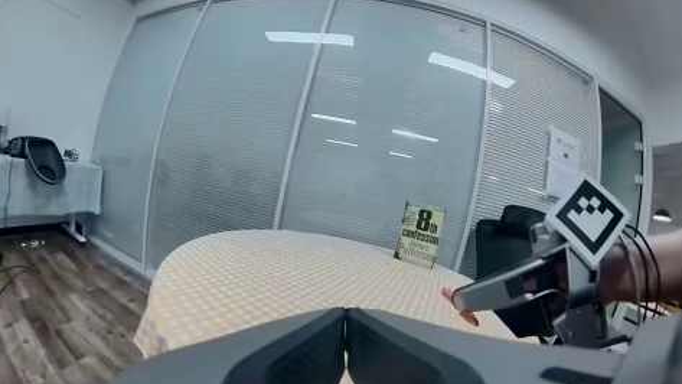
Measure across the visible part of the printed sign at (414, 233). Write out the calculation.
Real size ≈ 15.9 cm
Edge pixels: (401, 230), (439, 239)
Apparent size = sqrt((439 - 401)^2 + (239 - 230)^2) = 39 px
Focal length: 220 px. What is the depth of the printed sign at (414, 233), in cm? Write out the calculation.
Depth = focal length * real size / apparent size = 220 * 15.9 / 39 = 89.7 cm
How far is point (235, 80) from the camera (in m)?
1.276
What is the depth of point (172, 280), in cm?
34.2
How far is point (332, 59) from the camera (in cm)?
121.9
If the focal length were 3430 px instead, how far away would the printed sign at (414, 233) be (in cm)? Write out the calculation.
Depth = focal length * real size / apparent size = 3430 * 15.9 / 39 = 1398.4 cm
